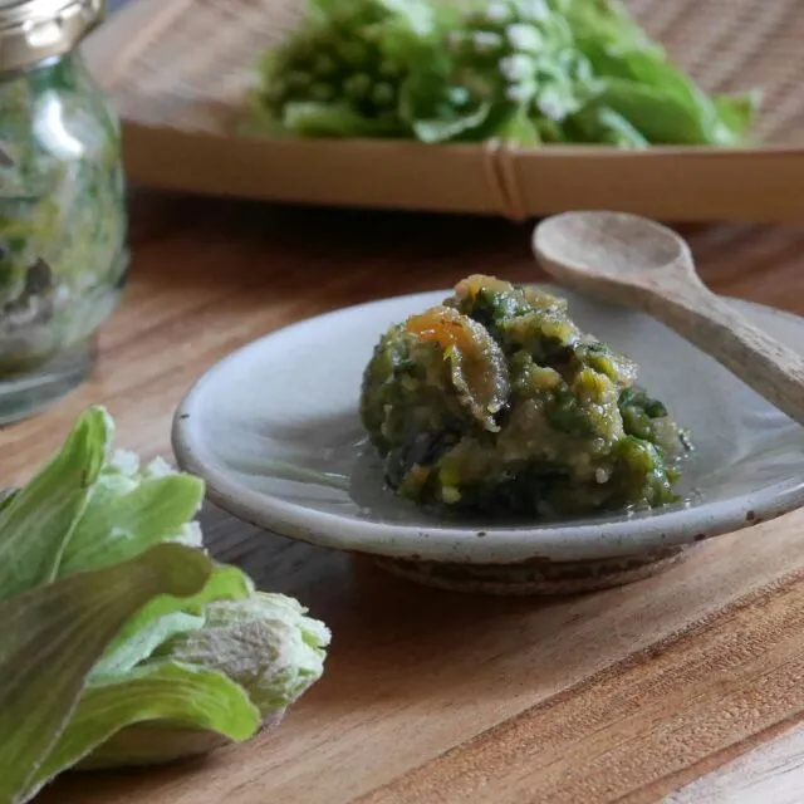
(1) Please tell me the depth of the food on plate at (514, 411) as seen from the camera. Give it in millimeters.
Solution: 359
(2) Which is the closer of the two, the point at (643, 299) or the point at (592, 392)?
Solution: point at (592, 392)
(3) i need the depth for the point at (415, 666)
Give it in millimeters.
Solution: 351
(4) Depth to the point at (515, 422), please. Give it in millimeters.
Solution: 358
